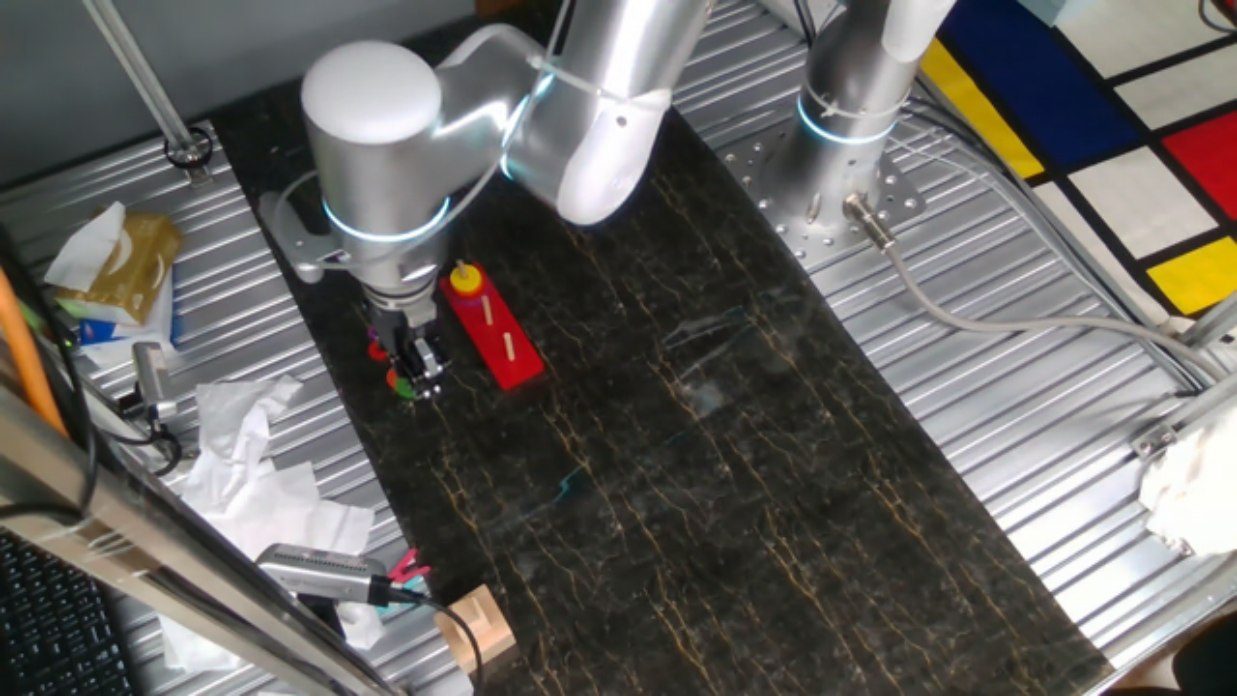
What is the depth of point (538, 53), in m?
0.697
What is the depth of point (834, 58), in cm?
99.8
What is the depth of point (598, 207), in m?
0.691
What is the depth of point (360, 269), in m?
0.750
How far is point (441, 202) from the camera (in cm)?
71.7
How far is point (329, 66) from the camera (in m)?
0.587
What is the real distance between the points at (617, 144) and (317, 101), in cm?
21.0
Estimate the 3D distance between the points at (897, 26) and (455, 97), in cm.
50.5
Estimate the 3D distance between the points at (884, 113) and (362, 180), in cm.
65.2
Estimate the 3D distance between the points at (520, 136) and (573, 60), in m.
0.069
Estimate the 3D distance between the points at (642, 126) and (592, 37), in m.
0.074
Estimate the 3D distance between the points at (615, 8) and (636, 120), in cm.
8.0
